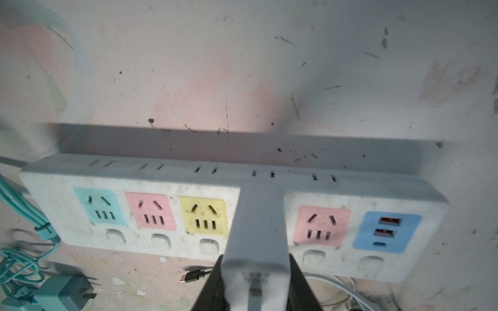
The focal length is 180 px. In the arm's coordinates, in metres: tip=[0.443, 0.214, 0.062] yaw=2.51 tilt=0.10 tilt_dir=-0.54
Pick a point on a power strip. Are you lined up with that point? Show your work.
Power strip: at (364, 220)
Going straight down, the gripper lands at: (259, 195)
Offset right in the image ~ 0.062 m
Offset up in the image ~ 0.013 m (as if seen from straight overhead; perspective puts the point's pixel below the landing spot)
Image right, in the arm's axes = (cos(yaw), sin(yaw)) = (cos(2.51), sin(2.51)) = (-0.807, 0.590)
Image up, in the arm's axes = (-sin(yaw), cos(yaw)) = (-0.590, -0.807)
Move = offset right * image right + offset up * image up = 0.062 * (-0.807, 0.590) + 0.013 * (-0.590, -0.807) = (-0.058, 0.026) m
Goal = tip + move = (0.443, 0.214) + (-0.058, 0.026) = (0.385, 0.240) m
Distance to move = sqrt((-0.058)**2 + 0.026**2) = 0.064 m
Lined up (within 0.02 m)? 0.064 >= 0.02, so no
